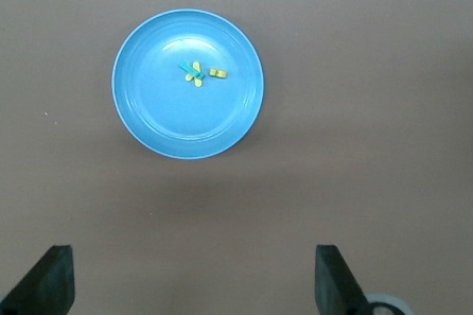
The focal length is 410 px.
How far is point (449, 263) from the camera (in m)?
0.599
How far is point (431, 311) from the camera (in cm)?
60.9
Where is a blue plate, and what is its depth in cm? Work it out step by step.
Location: (187, 121)
Edges: (112, 83), (263, 83)
Apparent span = 263 - 112 = 151 px
Physical span ≈ 19.7 cm
Distance = focal length * physical span / apparent span = 410 * 19.7 / 151 = 53.5 cm
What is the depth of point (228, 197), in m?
0.584
